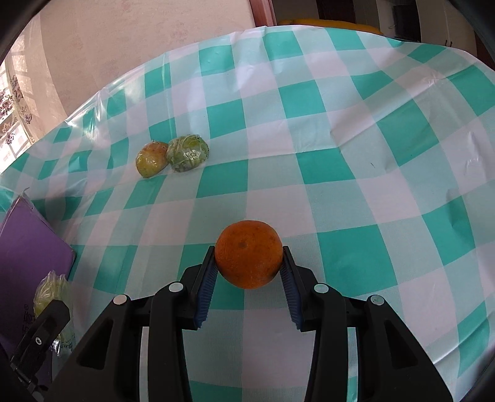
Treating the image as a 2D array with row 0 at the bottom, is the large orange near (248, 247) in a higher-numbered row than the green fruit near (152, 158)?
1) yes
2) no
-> 2
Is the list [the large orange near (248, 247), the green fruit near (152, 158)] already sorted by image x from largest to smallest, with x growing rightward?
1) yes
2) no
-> 1
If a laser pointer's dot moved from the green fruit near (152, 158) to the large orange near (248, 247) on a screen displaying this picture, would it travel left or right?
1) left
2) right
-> 2
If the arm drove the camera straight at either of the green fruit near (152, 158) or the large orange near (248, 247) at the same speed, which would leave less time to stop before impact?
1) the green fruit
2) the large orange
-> 2
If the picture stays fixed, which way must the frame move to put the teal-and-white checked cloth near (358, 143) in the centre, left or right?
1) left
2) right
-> 2
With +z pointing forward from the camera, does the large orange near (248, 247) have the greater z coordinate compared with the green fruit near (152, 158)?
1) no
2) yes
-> 1
